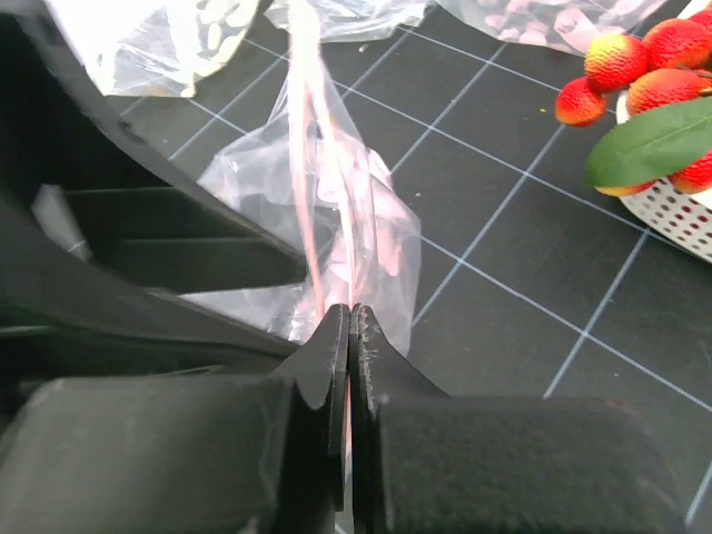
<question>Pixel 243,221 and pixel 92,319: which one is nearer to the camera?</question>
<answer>pixel 92,319</answer>
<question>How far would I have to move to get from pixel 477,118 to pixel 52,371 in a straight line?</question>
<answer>16.4 inches</answer>
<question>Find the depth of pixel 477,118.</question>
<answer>16.9 inches</answer>
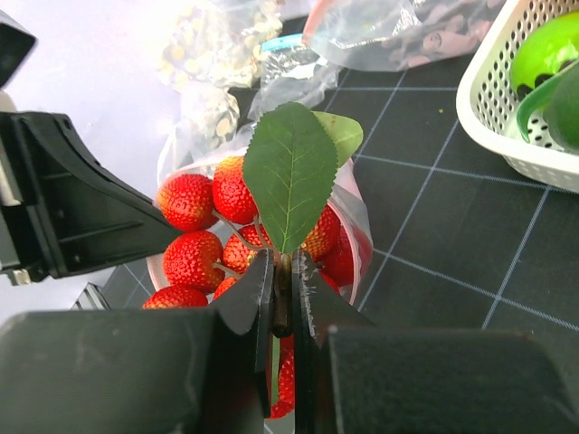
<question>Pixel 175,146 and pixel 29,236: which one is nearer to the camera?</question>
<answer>pixel 29,236</answer>
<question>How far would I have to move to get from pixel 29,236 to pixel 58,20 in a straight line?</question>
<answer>23.3 inches</answer>
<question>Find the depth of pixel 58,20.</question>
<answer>23.9 inches</answer>
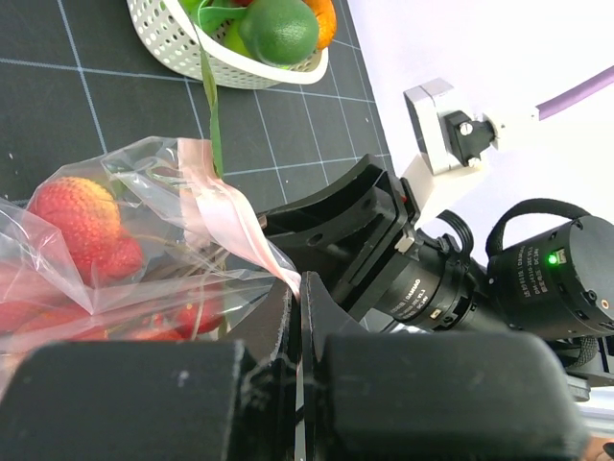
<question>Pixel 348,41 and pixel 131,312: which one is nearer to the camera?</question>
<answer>pixel 131,312</answer>
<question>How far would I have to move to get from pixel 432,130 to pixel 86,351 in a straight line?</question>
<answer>7.1 inches</answer>
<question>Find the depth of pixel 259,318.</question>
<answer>3.7 inches</answer>
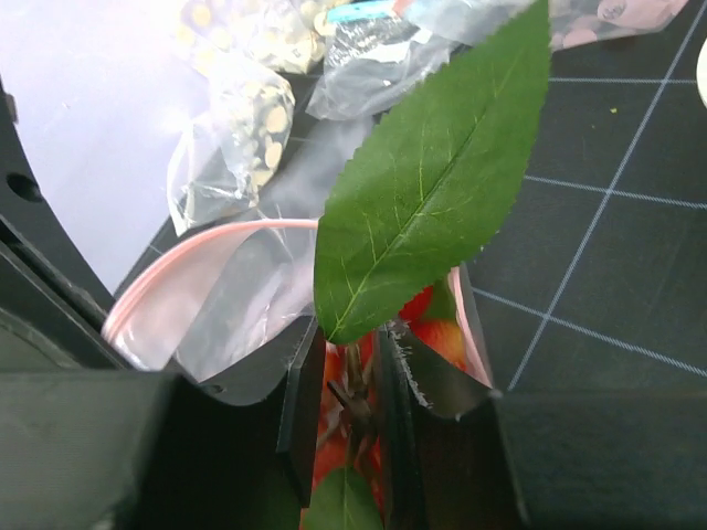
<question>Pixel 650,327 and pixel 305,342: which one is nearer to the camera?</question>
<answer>pixel 305,342</answer>
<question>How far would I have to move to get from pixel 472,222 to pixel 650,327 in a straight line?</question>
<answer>9.5 inches</answer>
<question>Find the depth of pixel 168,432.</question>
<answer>1.4 inches</answer>
